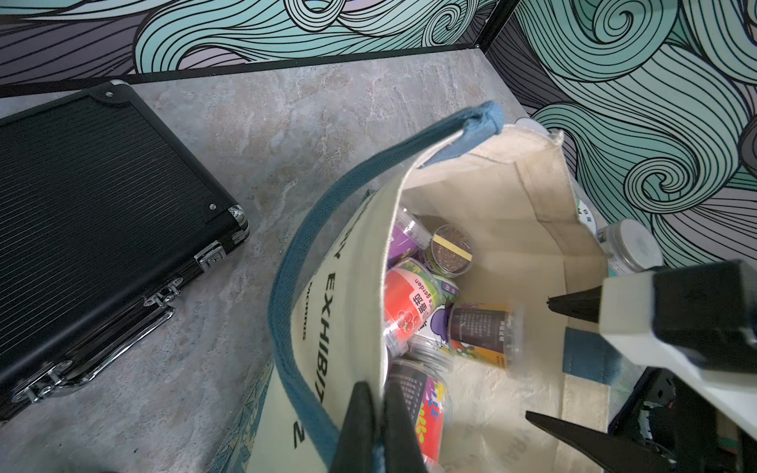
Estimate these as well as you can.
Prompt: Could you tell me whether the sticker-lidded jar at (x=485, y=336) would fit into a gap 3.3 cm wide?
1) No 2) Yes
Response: 1

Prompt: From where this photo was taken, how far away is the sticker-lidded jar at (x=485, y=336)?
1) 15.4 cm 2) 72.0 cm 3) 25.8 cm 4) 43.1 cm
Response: 3

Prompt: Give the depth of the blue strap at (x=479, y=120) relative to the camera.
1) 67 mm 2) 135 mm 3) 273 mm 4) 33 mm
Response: 2

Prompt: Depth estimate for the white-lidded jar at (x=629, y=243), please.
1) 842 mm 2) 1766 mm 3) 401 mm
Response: 3

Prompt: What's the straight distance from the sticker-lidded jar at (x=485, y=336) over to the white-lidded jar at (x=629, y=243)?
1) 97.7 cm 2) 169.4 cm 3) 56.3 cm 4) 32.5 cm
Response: 4

